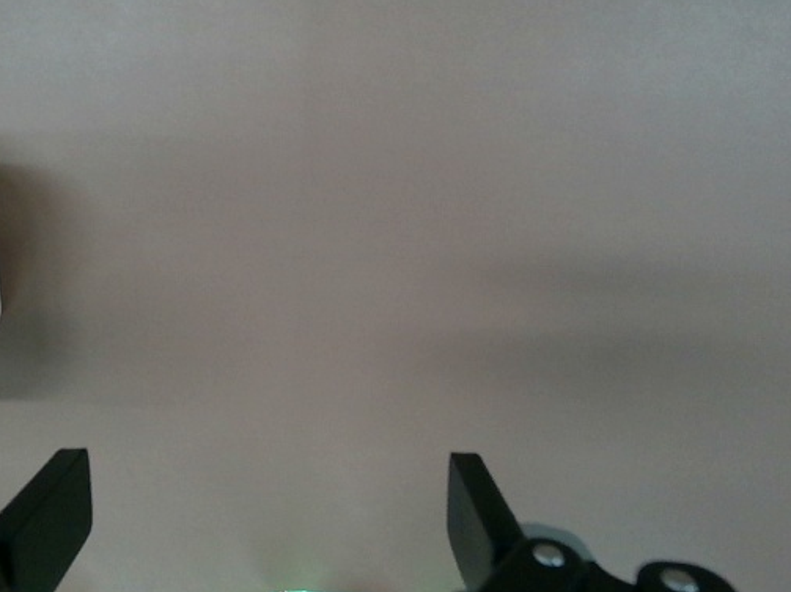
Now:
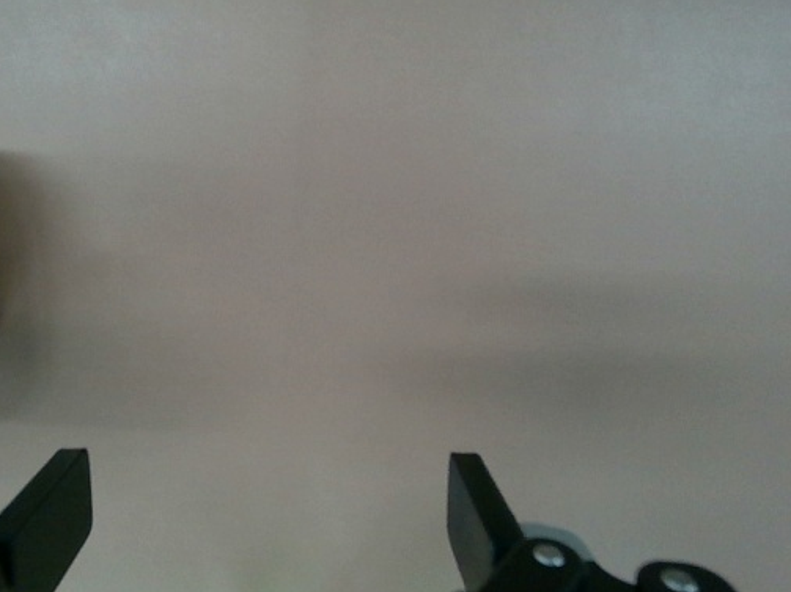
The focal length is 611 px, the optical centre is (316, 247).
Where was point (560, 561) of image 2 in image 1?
on the gripper
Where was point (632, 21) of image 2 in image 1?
out of view
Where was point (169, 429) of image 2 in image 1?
[182, 406]
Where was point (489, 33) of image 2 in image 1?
out of view
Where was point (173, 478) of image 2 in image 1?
[188, 454]
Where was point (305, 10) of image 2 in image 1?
out of view
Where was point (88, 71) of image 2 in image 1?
[88, 45]
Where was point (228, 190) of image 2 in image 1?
[234, 164]
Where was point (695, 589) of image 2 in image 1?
on the gripper
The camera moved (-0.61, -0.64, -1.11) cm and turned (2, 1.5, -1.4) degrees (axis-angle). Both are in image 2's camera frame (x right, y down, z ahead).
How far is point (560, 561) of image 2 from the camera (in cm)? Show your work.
In image 1: it moves with the camera, so can't triangulate
Depth by eye ≈ 10.2 cm
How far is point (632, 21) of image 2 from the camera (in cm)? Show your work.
In image 1: out of view, so can't triangulate
Depth by eye ≈ 55.1 cm
